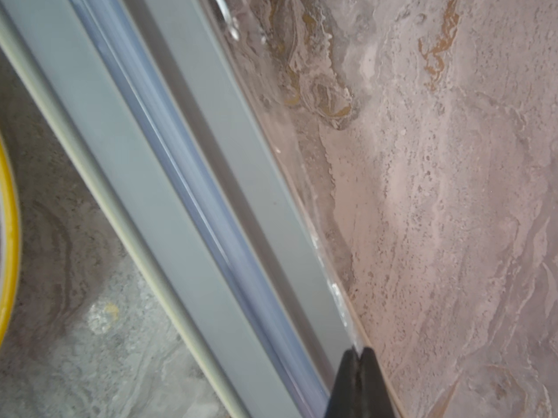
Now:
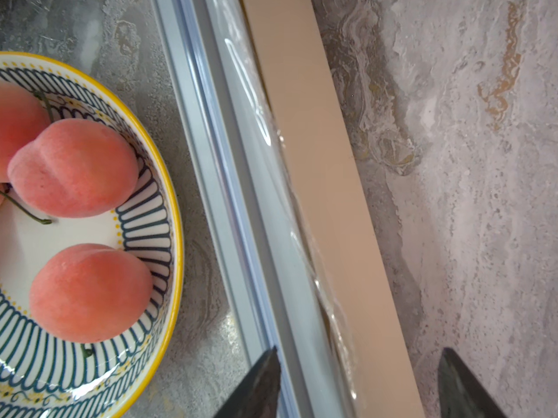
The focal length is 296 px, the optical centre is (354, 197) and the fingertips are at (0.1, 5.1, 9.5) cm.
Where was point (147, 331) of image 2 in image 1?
out of view
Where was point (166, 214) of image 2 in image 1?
out of view
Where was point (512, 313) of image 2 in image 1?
[434, 270]
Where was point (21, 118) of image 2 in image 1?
out of view
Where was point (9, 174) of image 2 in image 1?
out of view
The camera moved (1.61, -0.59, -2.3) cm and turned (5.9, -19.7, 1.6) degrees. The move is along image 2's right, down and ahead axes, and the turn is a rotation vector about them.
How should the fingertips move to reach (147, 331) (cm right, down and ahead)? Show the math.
Match in image 1: out of view, so can't triangulate
Depth by eye: about 17.7 cm
Right of the camera: about -12.5 cm
Down from the camera: about 7.5 cm
From the fingertips = (right, down, depth) - fingertips = (-12.5, 7.5, 17.7) - (0.1, 5.1, 9.5) = (-12.6, 2.4, 8.2) cm
If I closed now, would that point be between the fingertips? no
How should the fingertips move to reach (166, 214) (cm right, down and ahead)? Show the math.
Match in image 1: out of view, so can't triangulate
Depth by eye: about 17.7 cm
Right of the camera = (x - centre x) * depth / focal length = (166 - 354) * 17.7 / 296 = -11.2 cm
Down from the camera = (y - centre y) * depth / focal length = (214 - 197) * 17.7 / 296 = 1.0 cm
From the fingertips = (right, down, depth) - fingertips = (-11.2, 1.0, 17.7) - (0.1, 5.1, 9.5) = (-11.3, -4.1, 8.2) cm
If I closed now, would that point be between the fingertips? no
